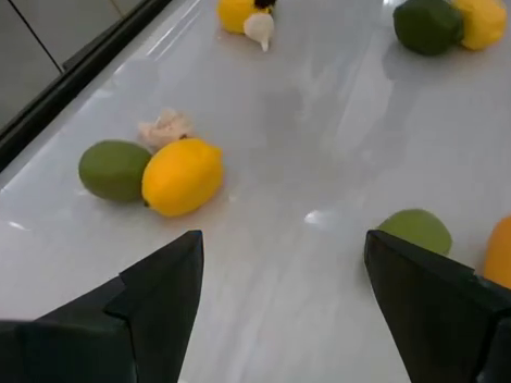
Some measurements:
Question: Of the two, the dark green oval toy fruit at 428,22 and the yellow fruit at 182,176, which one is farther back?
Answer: the dark green oval toy fruit

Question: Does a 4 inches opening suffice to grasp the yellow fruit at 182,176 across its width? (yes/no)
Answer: yes

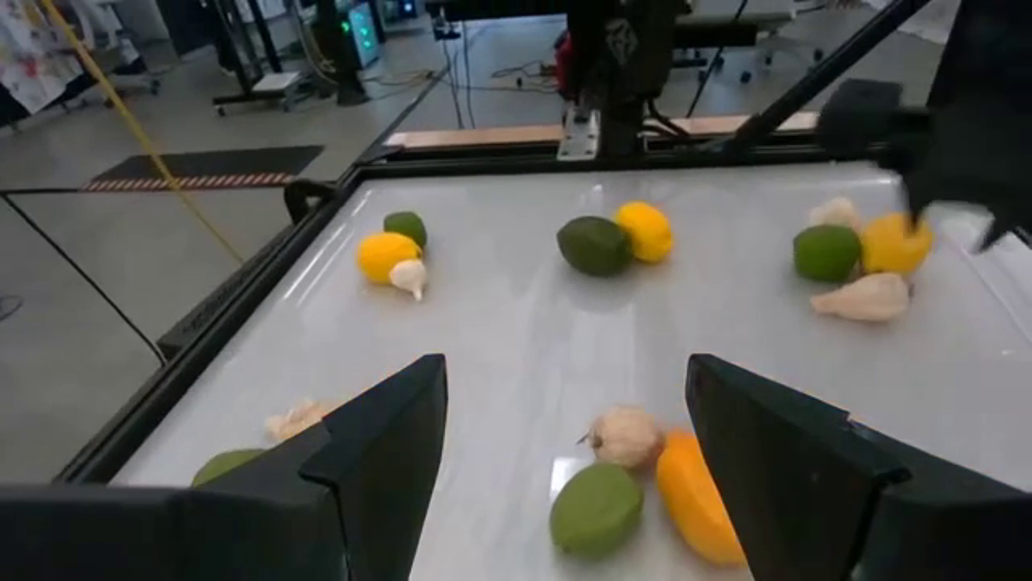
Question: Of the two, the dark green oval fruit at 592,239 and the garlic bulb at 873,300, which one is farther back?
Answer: the dark green oval fruit

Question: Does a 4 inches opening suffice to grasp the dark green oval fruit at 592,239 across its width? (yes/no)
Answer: yes

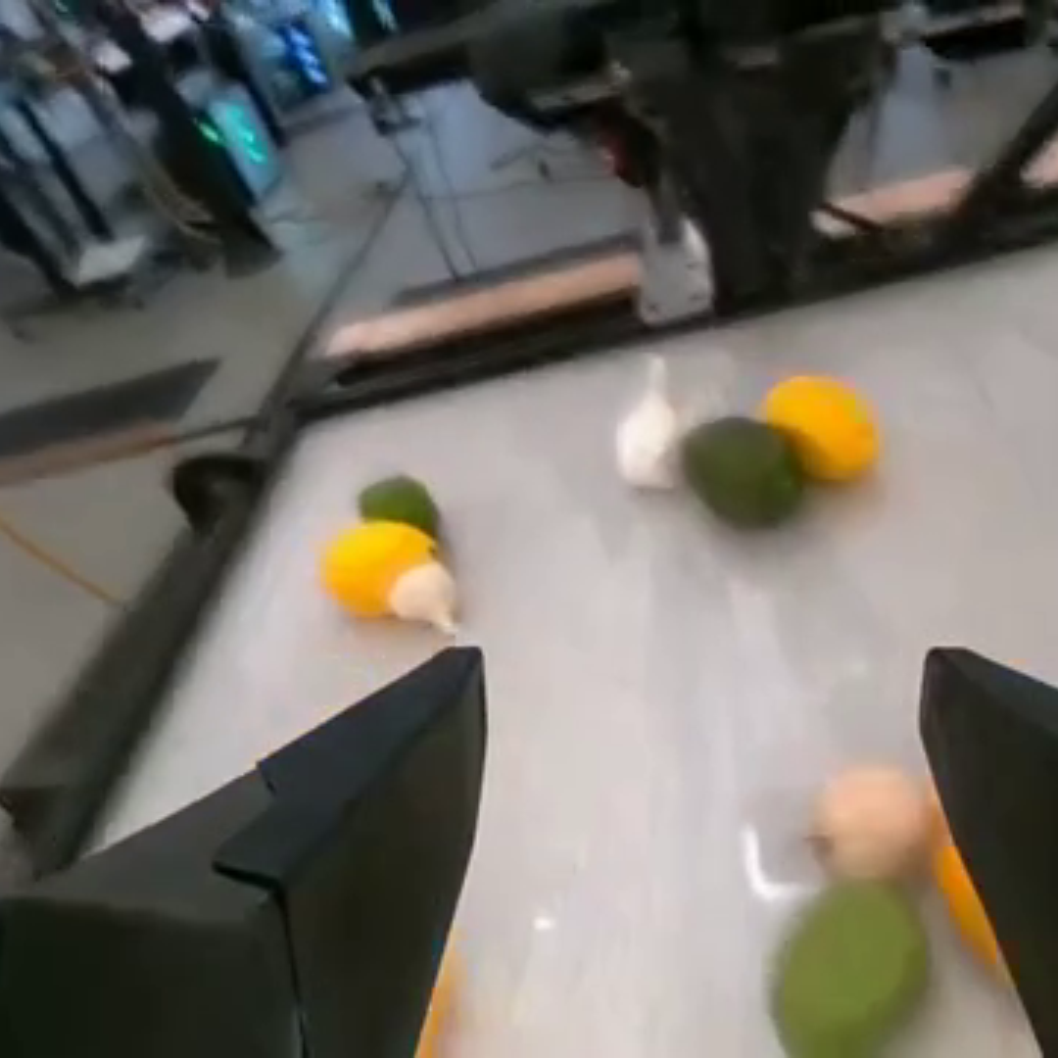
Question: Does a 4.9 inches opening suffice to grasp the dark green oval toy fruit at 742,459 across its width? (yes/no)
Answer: yes

